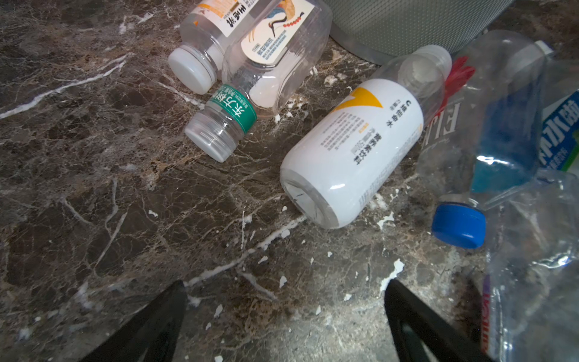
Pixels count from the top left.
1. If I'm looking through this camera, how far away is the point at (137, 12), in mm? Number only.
249
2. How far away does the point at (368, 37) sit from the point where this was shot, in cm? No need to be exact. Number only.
22
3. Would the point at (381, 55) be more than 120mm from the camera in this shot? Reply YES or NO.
YES.
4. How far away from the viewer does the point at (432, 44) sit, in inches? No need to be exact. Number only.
7
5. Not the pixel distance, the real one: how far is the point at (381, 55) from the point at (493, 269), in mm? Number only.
221
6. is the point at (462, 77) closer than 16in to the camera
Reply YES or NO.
YES.
